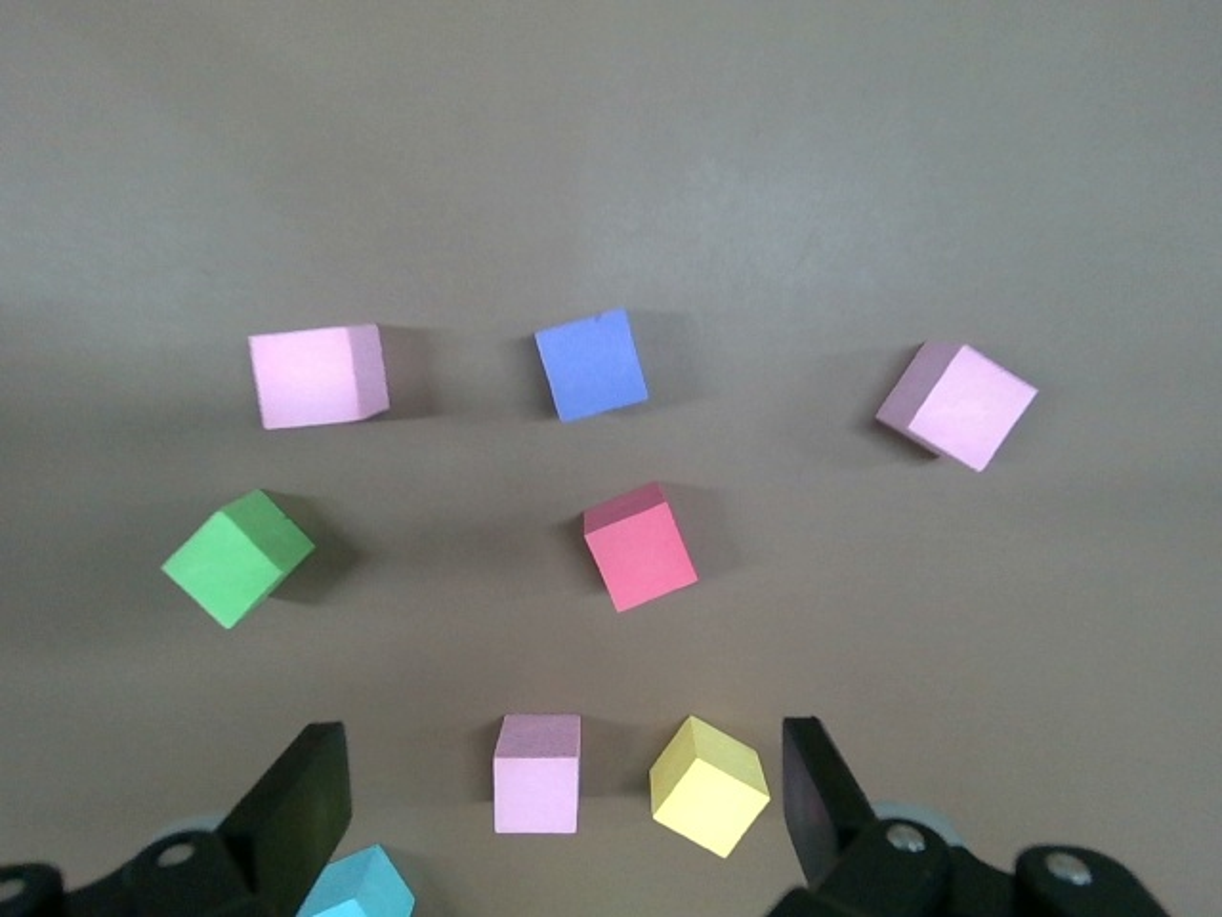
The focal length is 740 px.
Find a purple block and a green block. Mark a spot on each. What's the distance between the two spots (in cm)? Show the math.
Purple block: at (537, 763), depth ≈ 52.0 cm
Green block: at (231, 564), depth ≈ 48.9 cm
Gap across the image ≈ 24.7 cm
Depth gap = 52.0 − 48.9 = 3.1 cm
Total distance = √(gap across the image² + depth gap²) = √(24.7² + 3.1²) = 24.9 cm
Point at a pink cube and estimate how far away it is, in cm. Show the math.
Position in the image: (634, 535)
Opposite edges: (617, 496), (658, 597)
Span in the image = √((658 − 617)² + (597 − 496)²) = 109 px
Real span ≈ 7.6 cm
Depth = focal length × real span ÷ span in the image = 740 × 7.6 ÷ 109 = 51.6 cm
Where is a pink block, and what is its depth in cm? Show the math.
Position in the image: (951, 402)
Opposite edges: (905, 371), (1005, 434)
Span in the image = √((1005 − 905)² + (434 − 371)²) = 118 px
Real span ≈ 7.8 cm
Depth = focal length × real span ÷ span in the image = 740 × 7.8 ÷ 118 = 48.9 cm
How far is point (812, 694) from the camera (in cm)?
57.4
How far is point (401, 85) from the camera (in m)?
0.48
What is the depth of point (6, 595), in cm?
55.6
